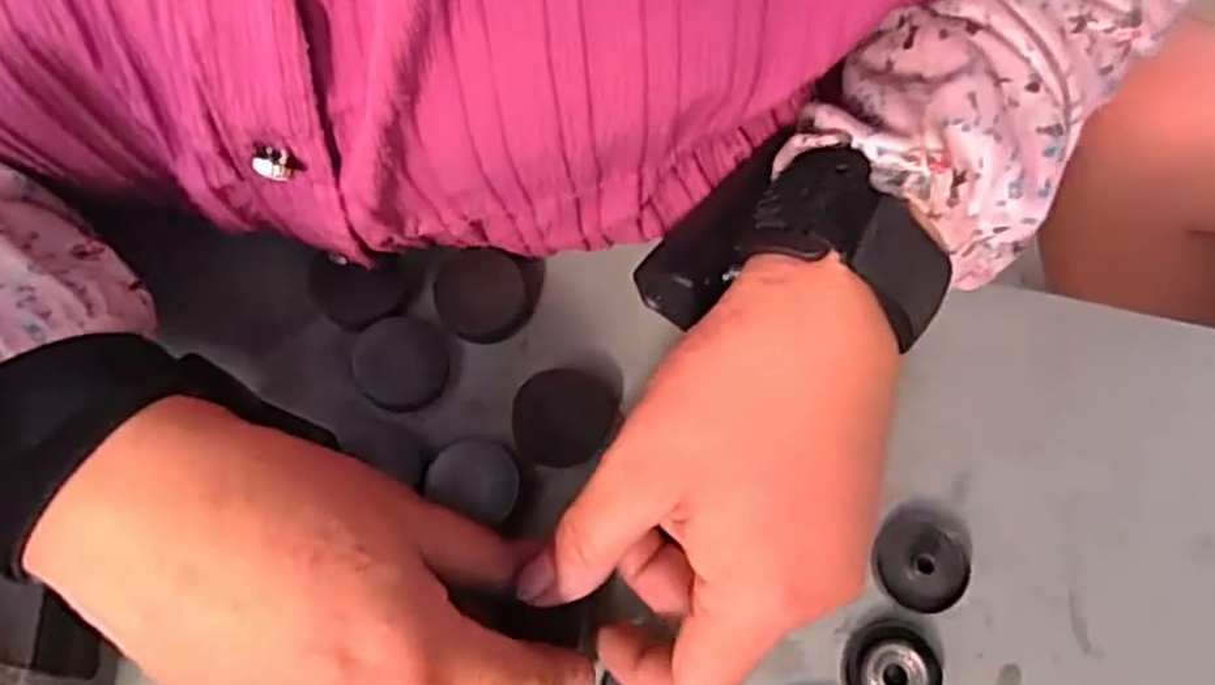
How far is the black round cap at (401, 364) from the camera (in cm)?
32.3
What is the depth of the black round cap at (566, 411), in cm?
31.6
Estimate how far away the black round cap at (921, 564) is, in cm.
31.1
